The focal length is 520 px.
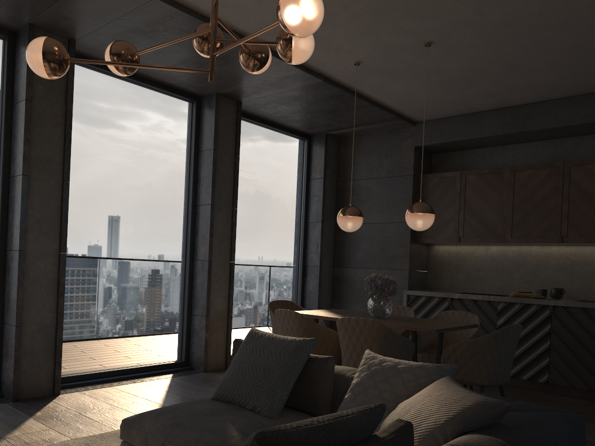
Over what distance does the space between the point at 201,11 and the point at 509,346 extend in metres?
3.34

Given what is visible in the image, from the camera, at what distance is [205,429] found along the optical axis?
7.86ft

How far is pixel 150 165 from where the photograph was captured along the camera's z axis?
538cm

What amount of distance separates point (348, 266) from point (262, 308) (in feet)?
4.45

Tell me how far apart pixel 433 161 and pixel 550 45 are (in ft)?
8.81

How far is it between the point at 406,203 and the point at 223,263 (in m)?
2.45

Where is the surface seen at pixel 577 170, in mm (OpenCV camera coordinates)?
(2914, -547, 5448)

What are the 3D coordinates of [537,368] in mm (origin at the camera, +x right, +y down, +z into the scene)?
(2492, 1508, 5255)

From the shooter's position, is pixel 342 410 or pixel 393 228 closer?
pixel 342 410

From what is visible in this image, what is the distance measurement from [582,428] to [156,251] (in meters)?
4.26

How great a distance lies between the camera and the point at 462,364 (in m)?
3.60

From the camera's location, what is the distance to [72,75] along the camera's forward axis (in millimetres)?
4504

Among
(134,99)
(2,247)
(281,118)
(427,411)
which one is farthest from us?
(281,118)

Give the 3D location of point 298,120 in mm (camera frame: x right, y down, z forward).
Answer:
(11, -1268, 6606)

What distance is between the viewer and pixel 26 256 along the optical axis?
4.16 meters

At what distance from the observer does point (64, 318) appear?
4631mm

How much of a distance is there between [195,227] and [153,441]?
3464mm

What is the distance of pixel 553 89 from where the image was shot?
5.30 meters

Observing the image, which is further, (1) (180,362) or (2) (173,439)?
(1) (180,362)

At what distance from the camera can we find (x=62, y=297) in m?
4.33

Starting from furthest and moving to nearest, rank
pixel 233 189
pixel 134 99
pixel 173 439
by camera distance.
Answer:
pixel 233 189, pixel 134 99, pixel 173 439

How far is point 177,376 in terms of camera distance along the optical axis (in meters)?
5.19

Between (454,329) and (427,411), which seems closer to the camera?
(427,411)
